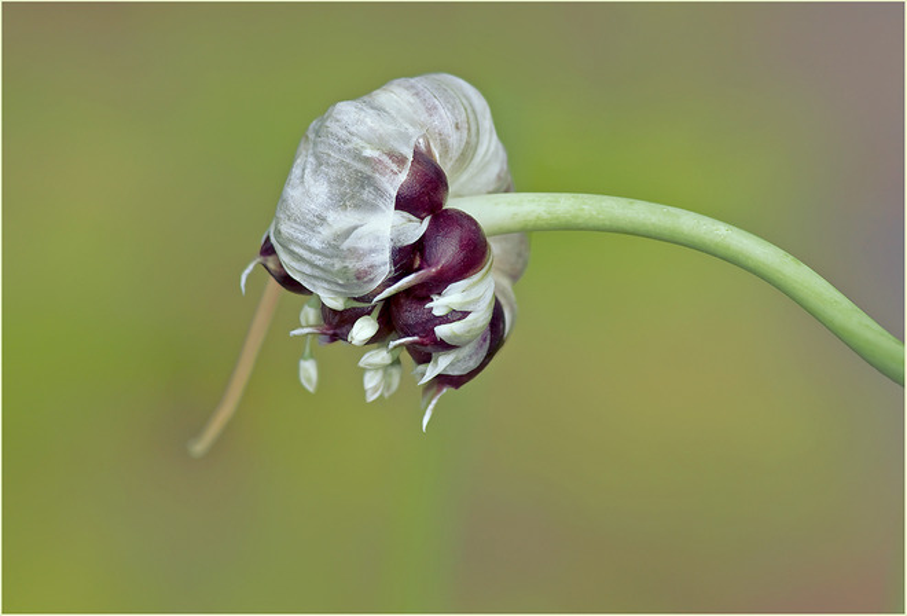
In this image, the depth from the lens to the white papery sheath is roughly 11.6 centimetres.
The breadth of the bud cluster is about 1.8 centimetres.
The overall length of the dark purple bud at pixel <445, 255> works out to 1.0 centimetres.
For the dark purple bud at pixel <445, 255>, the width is 0.5 centimetres.
